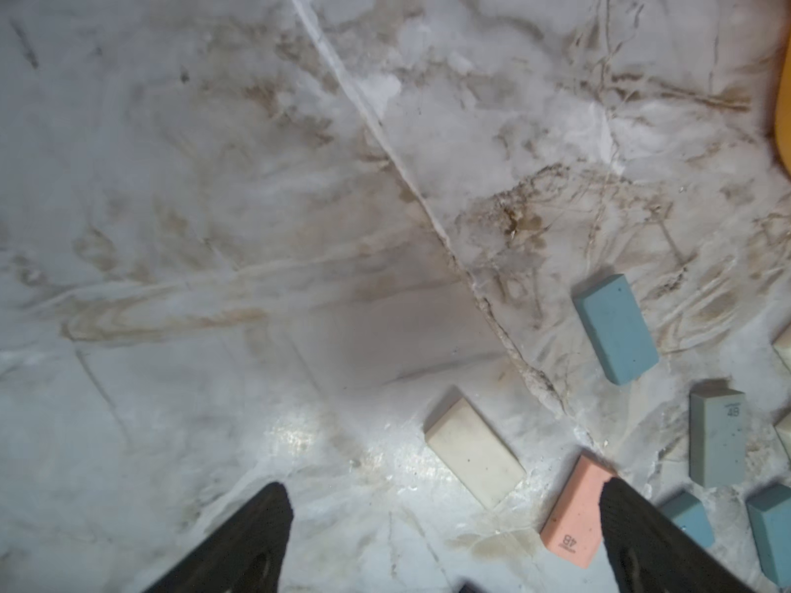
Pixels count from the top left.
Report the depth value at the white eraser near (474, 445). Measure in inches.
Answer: approx. 6.3 in
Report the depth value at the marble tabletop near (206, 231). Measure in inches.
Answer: approx. 5.5 in
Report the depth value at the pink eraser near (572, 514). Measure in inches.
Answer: approx. 6.3 in
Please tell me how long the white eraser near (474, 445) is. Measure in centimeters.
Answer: approx. 5.0 cm
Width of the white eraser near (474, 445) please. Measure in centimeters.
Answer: approx. 2.5 cm
